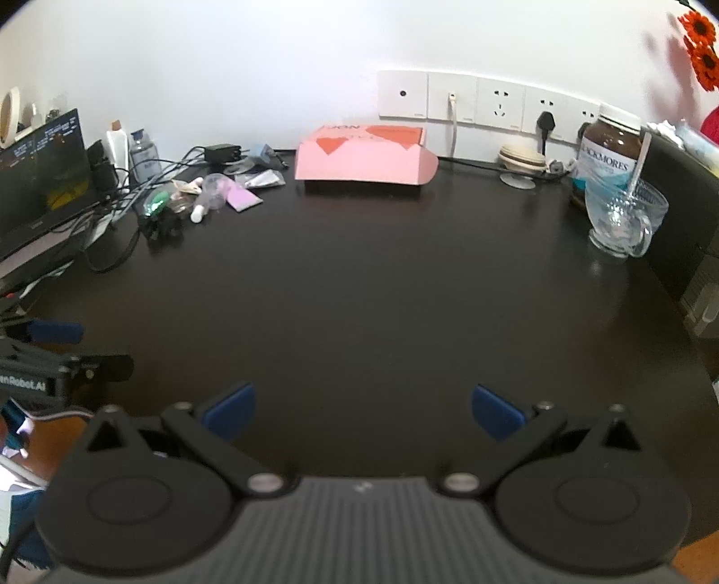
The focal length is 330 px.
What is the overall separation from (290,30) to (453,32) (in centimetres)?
28.6

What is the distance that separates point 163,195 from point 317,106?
12.70 inches

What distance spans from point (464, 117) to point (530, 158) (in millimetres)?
135

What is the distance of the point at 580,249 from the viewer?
323 mm

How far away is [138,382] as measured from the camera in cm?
21.2

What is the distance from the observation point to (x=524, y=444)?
68 millimetres

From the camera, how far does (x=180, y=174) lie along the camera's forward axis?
1.857 ft

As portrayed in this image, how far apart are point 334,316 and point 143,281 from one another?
223 mm

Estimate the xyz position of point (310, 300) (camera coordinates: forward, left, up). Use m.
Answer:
(0.275, 0.042, 0.005)

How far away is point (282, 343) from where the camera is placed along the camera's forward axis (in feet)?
0.791

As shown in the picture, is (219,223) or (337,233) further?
(219,223)

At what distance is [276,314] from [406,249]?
0.142 meters

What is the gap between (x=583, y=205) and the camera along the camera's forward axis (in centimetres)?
37.9

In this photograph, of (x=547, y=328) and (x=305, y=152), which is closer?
(x=547, y=328)

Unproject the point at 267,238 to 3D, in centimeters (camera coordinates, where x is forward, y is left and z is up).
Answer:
(34.9, 10.3, 7.4)

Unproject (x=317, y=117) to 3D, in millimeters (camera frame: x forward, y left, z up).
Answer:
(550, 81, 353)

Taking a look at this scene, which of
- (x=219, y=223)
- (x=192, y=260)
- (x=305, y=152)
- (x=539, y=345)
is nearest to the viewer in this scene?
(x=539, y=345)

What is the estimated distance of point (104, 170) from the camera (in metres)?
0.561

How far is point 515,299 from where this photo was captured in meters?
0.267

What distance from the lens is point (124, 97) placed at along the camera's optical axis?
1.797 ft

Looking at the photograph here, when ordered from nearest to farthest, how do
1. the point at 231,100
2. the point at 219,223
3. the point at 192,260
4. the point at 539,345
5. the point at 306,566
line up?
1. the point at 306,566
2. the point at 539,345
3. the point at 192,260
4. the point at 219,223
5. the point at 231,100

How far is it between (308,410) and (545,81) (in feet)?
1.989

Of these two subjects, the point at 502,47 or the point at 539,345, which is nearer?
the point at 539,345
